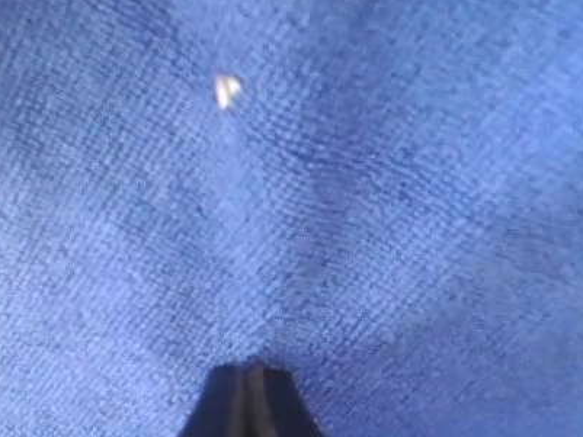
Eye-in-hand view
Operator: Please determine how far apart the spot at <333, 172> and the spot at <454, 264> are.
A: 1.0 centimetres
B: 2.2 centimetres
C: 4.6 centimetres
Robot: B
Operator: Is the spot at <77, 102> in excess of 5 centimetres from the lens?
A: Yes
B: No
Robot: A
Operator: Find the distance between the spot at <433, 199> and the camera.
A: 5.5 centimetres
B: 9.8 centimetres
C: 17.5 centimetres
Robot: B
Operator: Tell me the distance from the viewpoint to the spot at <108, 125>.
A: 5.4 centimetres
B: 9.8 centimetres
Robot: B
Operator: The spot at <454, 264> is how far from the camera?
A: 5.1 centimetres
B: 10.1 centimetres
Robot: B
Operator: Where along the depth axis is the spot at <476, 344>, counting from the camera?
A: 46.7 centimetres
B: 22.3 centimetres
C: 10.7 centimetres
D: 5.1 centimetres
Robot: C
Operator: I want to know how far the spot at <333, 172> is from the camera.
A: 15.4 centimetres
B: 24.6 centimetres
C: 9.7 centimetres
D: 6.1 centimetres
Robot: C
